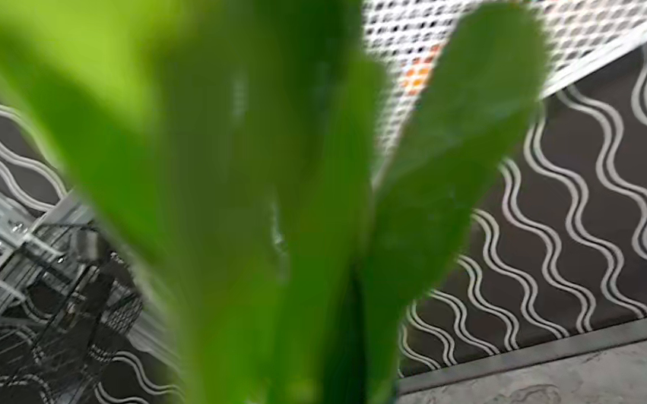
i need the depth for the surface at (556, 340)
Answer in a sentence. The camera sees the surface at (556, 340) at a depth of 51.7cm.
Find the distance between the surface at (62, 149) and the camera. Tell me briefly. The camera is separated from the surface at (62, 149) by 6.2cm.
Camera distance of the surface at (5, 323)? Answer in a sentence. The image puts the surface at (5, 323) at a depth of 58.4cm.
